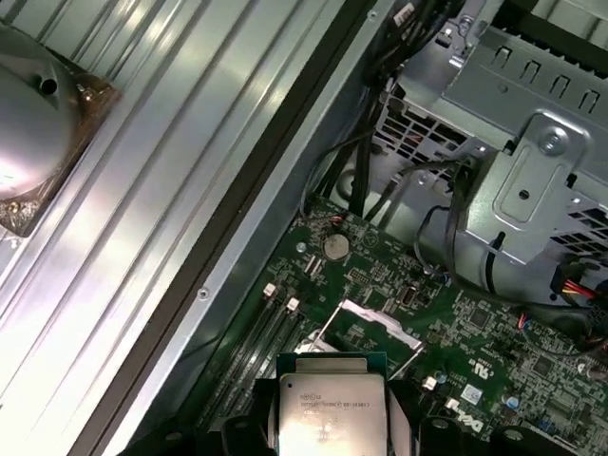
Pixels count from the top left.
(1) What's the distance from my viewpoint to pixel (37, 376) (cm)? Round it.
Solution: 33 cm
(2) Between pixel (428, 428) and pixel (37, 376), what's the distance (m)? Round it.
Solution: 0.36 m
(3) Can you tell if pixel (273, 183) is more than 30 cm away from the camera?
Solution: no
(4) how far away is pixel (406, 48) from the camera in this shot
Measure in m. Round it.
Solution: 0.22 m
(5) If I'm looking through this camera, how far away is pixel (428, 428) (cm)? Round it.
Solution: 11 cm
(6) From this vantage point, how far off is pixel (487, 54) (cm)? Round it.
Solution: 22 cm
